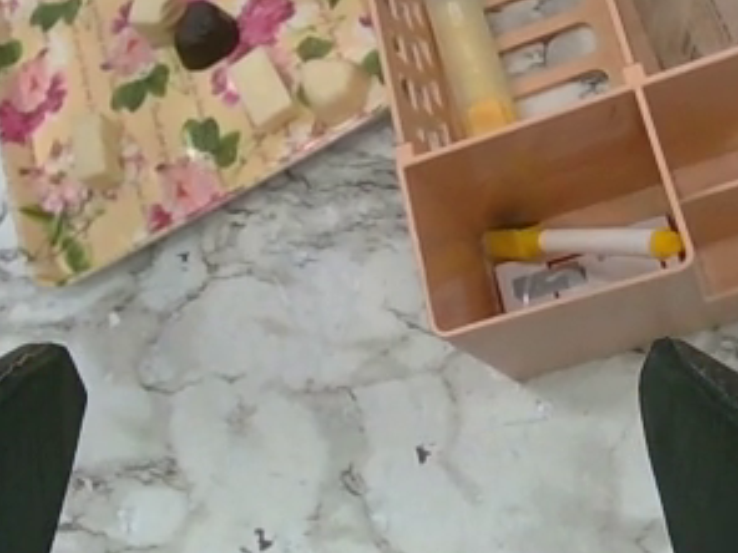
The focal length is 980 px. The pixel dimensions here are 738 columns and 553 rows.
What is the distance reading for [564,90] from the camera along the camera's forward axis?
0.410m

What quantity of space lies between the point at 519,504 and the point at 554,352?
64 millimetres

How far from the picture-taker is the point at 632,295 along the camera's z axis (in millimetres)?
304

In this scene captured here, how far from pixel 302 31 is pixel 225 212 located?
0.095 m

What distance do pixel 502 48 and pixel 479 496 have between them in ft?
0.626

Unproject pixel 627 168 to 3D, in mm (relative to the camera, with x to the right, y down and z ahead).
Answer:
(95, -40, 357)

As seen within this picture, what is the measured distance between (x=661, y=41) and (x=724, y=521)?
298 mm

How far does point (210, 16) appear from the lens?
0.470 meters

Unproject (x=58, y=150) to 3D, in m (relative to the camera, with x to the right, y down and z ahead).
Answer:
(-0.162, -0.066, 0.512)

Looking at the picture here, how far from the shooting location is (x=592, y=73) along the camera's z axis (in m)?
0.407

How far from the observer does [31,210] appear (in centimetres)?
50.0

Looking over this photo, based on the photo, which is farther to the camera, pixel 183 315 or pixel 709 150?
pixel 183 315

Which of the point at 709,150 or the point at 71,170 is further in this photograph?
the point at 71,170

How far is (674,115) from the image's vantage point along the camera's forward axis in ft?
1.069

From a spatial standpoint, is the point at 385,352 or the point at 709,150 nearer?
the point at 709,150

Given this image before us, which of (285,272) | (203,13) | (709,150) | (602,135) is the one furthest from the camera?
(203,13)

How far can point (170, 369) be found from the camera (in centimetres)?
45.3

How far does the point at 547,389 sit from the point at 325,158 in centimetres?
14.9

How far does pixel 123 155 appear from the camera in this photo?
1.615ft

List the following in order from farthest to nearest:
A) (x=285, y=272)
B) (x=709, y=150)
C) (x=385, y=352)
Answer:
(x=285, y=272) → (x=385, y=352) → (x=709, y=150)

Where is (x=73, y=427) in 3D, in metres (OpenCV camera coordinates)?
(-0.045, 0.023, 0.149)

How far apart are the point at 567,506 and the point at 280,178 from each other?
0.644ft

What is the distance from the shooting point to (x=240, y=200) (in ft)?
1.516
